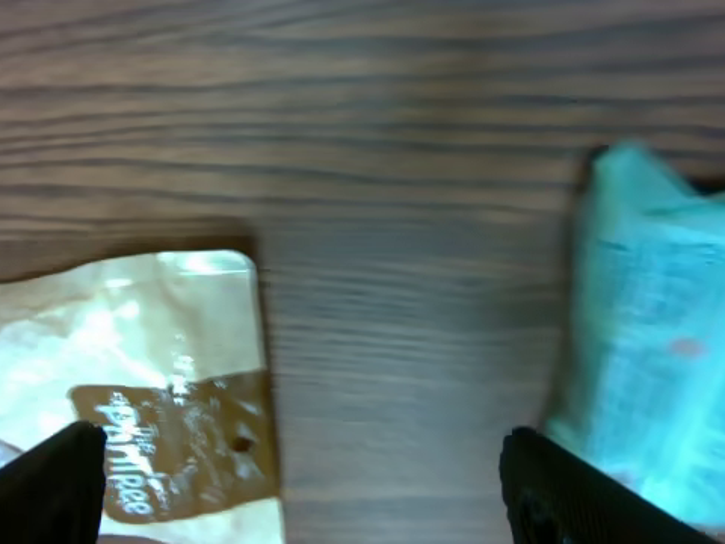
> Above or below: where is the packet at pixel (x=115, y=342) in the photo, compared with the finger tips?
above
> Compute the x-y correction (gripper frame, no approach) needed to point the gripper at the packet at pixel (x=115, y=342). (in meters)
left 0.070 m, down 0.023 m
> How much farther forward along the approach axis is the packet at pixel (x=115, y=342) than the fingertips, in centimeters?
7.4 cm
